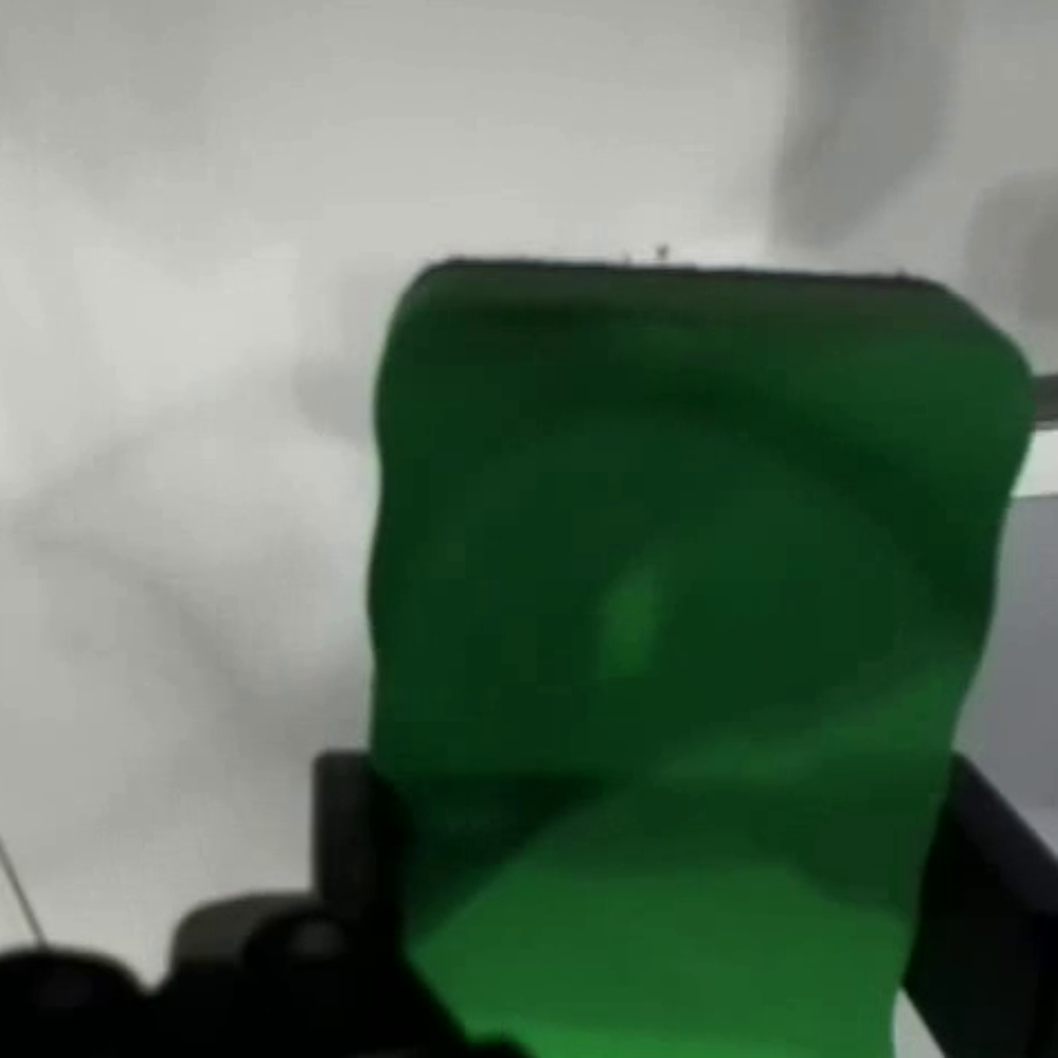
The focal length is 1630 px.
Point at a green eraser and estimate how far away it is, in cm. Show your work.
Position in the image: (704, 453)
Edge pixels: (374, 726), (950, 750)
Size in pixels = √((950 − 374)² + (750 − 726)²) = 576 px
Real size ≈ 5.2 cm
Depth = focal length × real size / size in pixels = 1630 × 5.2 / 576 = 14.7 cm
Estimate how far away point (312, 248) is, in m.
0.31
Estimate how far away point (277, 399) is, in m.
0.33
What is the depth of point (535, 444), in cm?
14.3
